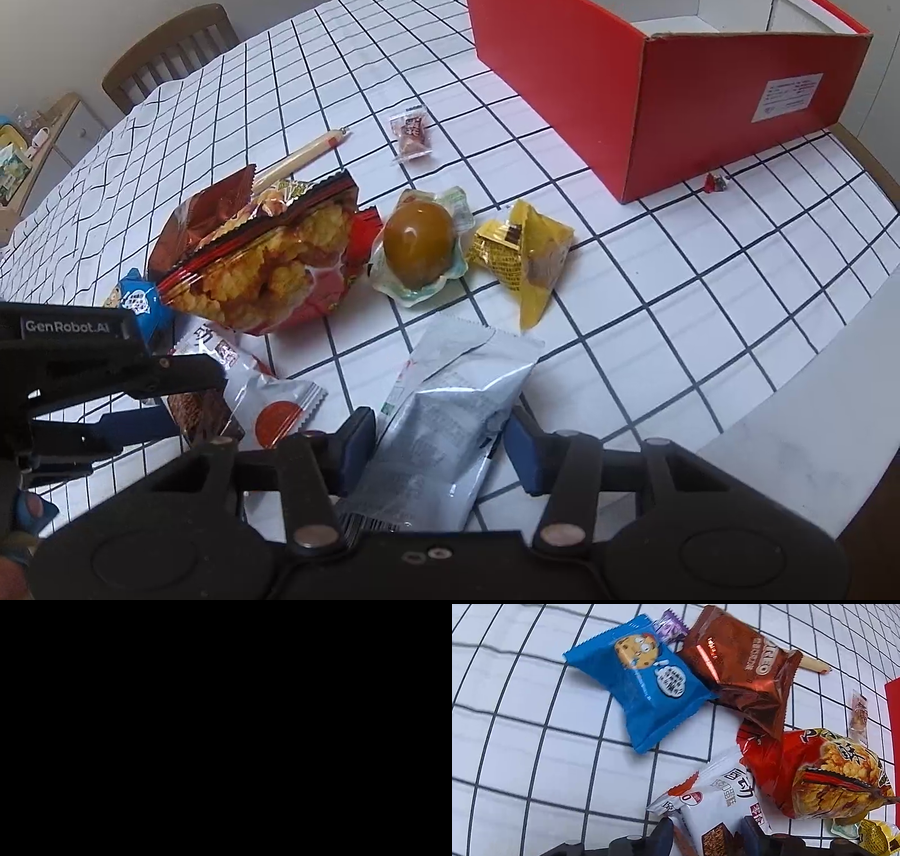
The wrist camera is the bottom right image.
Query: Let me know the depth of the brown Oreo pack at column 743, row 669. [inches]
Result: 6.8 inches
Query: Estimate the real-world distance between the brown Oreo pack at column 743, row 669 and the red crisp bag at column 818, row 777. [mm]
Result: 84 millimetres
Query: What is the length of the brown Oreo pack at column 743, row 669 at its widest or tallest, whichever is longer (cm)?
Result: 8.3 centimetres
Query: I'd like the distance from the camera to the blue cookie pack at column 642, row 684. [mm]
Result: 146 millimetres
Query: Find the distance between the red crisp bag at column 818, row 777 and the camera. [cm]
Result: 13.4 centimetres
